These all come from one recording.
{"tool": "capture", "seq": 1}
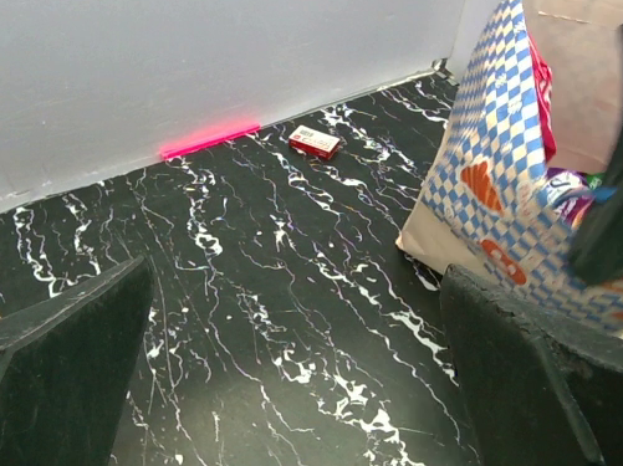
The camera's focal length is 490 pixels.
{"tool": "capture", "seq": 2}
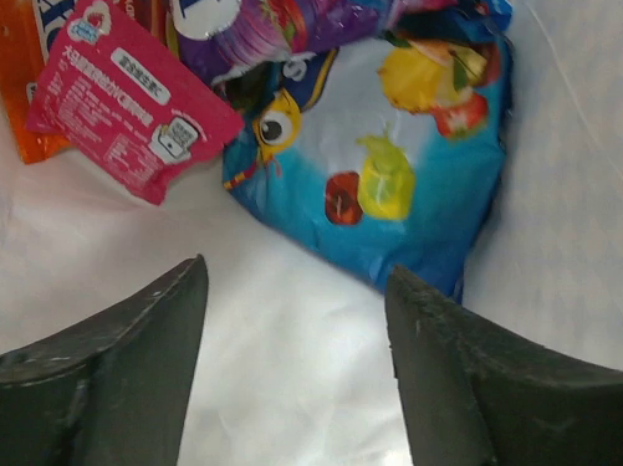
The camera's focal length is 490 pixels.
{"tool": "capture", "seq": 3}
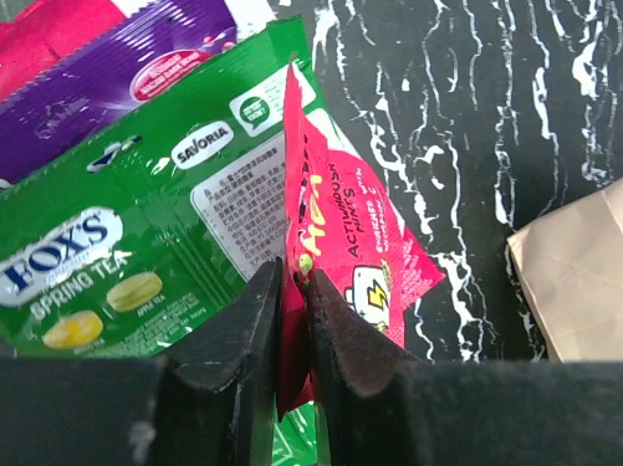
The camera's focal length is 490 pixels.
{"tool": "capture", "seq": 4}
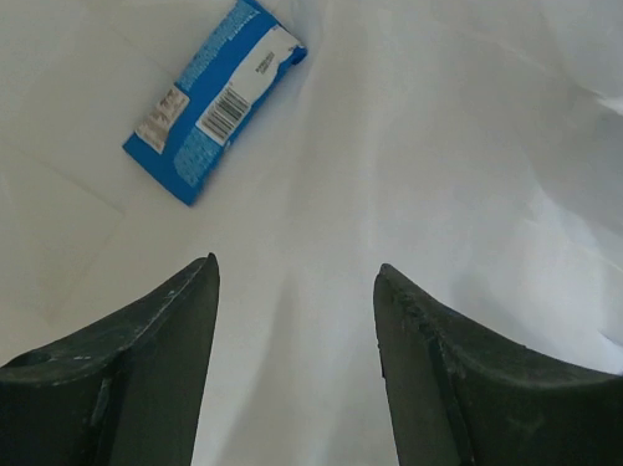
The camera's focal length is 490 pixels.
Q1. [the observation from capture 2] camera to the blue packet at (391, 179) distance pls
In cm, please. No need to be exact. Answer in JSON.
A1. {"value_cm": 24}

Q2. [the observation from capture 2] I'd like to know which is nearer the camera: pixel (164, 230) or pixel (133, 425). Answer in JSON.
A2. {"value": "pixel (133, 425)"}

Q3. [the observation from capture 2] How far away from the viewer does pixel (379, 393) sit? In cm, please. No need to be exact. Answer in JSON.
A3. {"value_cm": 27}

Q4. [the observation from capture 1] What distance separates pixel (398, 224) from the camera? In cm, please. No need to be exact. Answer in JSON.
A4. {"value_cm": 62}

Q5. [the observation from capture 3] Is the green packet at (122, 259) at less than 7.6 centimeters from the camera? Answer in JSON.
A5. {"value": false}

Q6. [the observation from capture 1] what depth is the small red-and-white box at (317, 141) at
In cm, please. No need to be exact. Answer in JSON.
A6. {"value_cm": 71}

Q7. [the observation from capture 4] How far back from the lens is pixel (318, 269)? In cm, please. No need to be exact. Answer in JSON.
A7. {"value_cm": 26}

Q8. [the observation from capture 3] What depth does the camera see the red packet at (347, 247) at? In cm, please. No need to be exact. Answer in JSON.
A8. {"value_cm": 16}

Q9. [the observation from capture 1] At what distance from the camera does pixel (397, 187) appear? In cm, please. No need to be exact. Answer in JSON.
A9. {"value_cm": 67}

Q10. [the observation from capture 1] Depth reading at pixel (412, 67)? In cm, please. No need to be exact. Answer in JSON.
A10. {"value_cm": 90}

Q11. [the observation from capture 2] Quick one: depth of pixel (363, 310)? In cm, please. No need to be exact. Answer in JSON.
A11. {"value_cm": 28}

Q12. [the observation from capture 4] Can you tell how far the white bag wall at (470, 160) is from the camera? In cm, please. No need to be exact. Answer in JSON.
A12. {"value_cm": 24}

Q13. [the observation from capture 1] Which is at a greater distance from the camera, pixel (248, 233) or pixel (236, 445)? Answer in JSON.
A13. {"value": "pixel (248, 233)"}

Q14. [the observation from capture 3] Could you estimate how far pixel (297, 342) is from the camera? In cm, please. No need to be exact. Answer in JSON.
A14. {"value_cm": 12}

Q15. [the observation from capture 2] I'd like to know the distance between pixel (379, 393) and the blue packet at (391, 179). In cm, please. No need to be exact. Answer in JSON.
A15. {"value_cm": 12}

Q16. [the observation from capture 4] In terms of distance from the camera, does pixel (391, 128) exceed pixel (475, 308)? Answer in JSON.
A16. {"value": true}

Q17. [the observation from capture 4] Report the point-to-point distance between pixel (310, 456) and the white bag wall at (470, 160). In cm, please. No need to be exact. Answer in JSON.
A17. {"value_cm": 16}

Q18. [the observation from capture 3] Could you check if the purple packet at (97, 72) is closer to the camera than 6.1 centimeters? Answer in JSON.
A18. {"value": false}

